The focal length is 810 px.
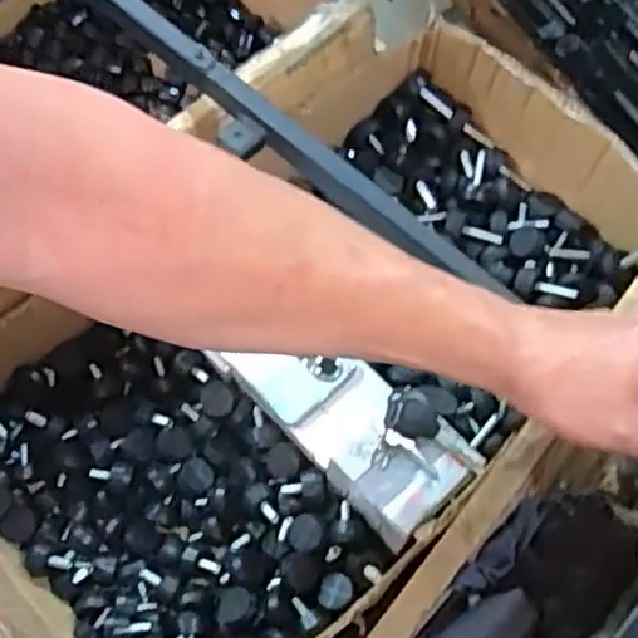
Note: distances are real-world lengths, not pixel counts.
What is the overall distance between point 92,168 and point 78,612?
0.405 metres

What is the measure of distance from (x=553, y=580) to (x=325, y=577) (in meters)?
0.187

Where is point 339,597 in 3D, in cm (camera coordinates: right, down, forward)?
(1.5, 20.7, 59.4)

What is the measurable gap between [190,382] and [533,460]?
296 mm

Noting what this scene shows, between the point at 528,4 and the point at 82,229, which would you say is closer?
the point at 82,229

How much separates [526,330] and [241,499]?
0.304m

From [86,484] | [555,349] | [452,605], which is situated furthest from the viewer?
[86,484]

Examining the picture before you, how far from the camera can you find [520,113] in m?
0.732

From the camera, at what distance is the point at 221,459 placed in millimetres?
652

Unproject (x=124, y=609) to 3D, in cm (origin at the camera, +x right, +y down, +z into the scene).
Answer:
(-14.6, 21.9, 60.2)

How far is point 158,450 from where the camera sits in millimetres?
656

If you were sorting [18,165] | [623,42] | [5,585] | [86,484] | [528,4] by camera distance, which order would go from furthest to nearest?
[528,4] > [623,42] > [86,484] > [5,585] > [18,165]

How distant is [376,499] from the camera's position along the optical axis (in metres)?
0.567

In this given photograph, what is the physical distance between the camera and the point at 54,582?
621mm

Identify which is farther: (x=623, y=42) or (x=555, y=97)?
(x=623, y=42)

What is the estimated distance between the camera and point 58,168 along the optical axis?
0.329m

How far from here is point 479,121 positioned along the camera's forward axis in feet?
2.531

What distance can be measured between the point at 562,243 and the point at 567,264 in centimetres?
2.6

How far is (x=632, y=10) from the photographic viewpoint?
53.10 inches

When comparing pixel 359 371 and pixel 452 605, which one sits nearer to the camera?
pixel 452 605

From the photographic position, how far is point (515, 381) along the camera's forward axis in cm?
42.6

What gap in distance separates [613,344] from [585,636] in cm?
18.3

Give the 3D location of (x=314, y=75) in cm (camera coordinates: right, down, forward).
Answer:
(-0.4, -20.5, 69.7)
